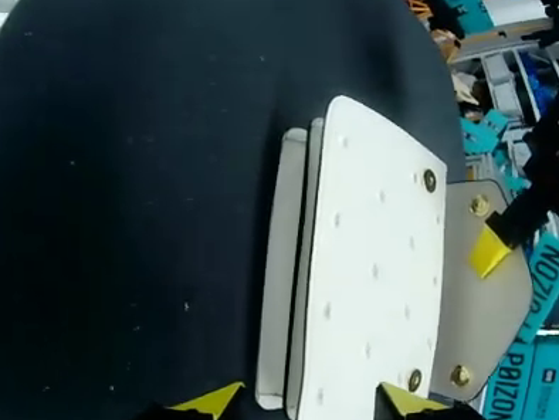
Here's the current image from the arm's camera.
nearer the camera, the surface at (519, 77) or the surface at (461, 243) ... the surface at (461, 243)
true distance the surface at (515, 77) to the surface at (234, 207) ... 367.5 centimetres
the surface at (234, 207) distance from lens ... 18.4 centimetres
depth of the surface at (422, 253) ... 19.0 centimetres
